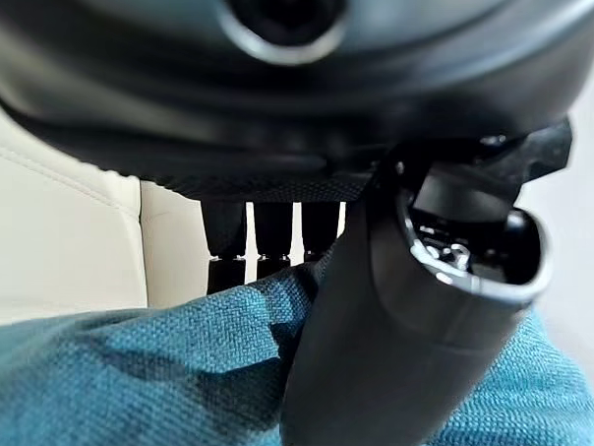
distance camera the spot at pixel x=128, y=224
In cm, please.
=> 38.1 centimeters.
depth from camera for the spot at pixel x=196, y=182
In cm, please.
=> 7.6 centimeters.
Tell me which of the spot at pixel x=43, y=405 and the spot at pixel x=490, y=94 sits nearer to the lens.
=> The spot at pixel x=490, y=94.
